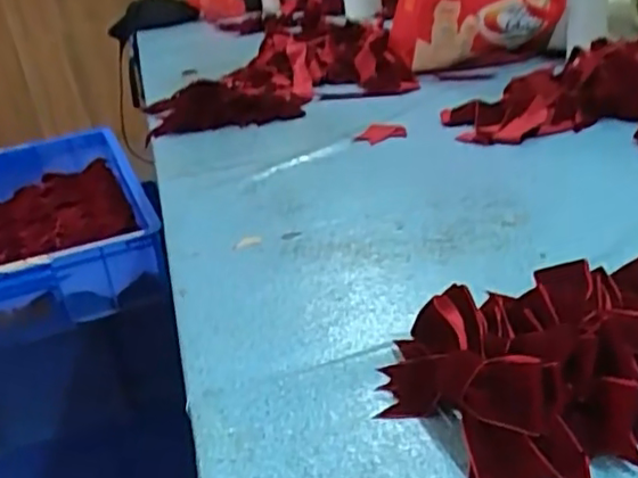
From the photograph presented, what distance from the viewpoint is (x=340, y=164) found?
36.47 inches

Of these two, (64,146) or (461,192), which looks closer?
(461,192)

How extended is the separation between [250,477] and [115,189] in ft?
3.505

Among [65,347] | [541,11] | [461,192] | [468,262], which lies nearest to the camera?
[468,262]

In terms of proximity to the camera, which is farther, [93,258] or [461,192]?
[93,258]

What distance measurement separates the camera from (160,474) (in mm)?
1277

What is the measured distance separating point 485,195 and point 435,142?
21.1 centimetres

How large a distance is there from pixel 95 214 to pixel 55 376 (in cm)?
28.2

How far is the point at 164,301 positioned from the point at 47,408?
1.066 feet

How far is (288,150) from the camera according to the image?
0.996 meters

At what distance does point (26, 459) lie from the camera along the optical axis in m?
1.245

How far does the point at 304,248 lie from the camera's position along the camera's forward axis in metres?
0.708

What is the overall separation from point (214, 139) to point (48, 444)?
599 mm

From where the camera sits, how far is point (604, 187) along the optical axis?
75.9cm

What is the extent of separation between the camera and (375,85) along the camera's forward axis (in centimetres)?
135.2

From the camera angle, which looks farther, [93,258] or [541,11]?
[541,11]

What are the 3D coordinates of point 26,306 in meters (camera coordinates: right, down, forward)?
(-0.397, 0.092, 0.995)

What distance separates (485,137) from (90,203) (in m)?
0.742

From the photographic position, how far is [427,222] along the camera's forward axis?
0.722m

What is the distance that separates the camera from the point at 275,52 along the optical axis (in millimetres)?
1451

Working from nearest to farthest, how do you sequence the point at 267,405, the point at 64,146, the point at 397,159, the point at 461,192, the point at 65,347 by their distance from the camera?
the point at 267,405
the point at 461,192
the point at 397,159
the point at 65,347
the point at 64,146

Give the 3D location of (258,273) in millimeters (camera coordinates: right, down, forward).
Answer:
(-58, 33, 688)

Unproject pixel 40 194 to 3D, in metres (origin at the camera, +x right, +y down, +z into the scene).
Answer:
(-0.537, -0.087, 1.412)
